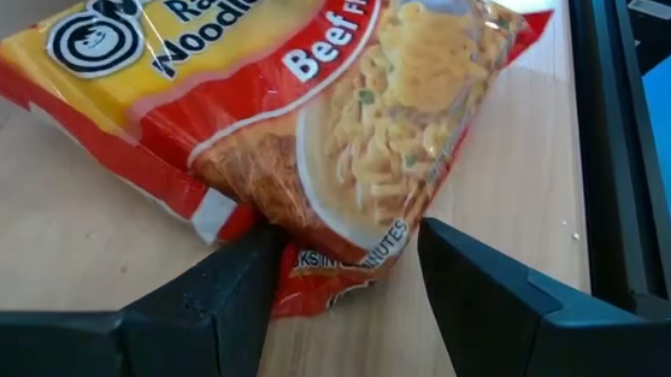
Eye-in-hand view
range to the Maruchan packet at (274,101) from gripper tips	4 cm
